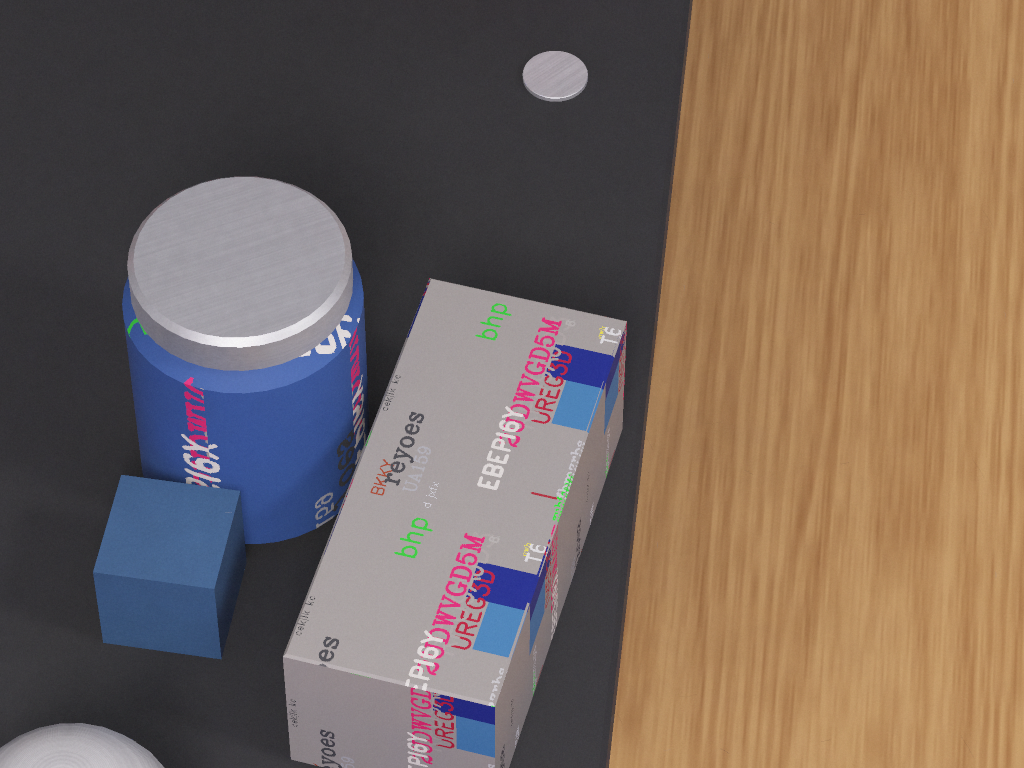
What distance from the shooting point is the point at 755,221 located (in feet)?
7.278

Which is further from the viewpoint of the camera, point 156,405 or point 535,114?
point 535,114

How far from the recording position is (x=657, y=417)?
2127mm

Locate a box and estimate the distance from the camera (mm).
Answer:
(457,536), 1118 mm

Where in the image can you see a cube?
(170, 566)

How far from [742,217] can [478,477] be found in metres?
1.106

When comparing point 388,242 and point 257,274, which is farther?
point 388,242

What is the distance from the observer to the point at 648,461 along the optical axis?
2.108 meters

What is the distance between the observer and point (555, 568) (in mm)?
1137

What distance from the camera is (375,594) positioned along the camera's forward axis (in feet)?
3.625

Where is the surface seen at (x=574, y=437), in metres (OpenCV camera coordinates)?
(0.019, 0.016, 1.141)

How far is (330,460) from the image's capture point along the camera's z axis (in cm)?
116.2

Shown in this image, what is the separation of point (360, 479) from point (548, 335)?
79 mm

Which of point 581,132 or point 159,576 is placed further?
point 581,132

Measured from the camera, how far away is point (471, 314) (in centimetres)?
117.1

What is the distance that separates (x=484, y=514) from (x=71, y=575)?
0.465 ft

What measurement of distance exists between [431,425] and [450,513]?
34 millimetres

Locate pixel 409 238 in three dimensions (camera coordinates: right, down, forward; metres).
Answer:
(-0.034, -0.049, 1.264)

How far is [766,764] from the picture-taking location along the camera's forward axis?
198.4cm
